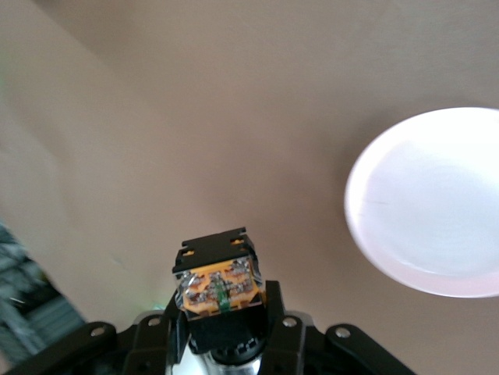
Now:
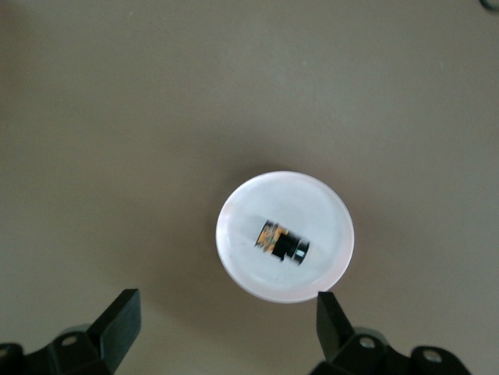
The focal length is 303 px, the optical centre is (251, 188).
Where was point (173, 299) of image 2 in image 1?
[273, 247]
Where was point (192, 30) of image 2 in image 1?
out of view
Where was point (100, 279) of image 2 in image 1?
[199, 205]
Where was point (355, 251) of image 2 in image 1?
out of view
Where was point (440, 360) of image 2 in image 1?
on the gripper
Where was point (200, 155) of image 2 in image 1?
[351, 72]
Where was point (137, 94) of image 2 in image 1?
out of view
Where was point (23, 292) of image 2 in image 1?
[127, 200]
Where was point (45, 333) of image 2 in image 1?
[141, 244]
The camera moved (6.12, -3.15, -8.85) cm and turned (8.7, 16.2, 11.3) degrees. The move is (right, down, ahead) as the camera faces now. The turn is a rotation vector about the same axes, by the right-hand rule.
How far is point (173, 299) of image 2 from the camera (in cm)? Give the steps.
In image 1: (273, 247)
Lens distortion: small
With the camera's turn undone = (273, 247) rotated by (-8.7, -16.2, -11.3) degrees = (203, 301)
Parallax in x = 203 − 173 = 30 px
Pixels from centre = 203 − 251 = -48 px
Depth = (focal length × move right − pixels from centre × move ahead) / parallax = (303 × 6.12 − (-48) × (-8.85)) / 30 = (1854.36 − 424.8) / 30 = 1429.56 / 30 = 47.7 cm
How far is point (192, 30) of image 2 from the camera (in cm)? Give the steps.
In image 1: out of view, so can't triangulate
Depth by eye ≈ 39.1 cm
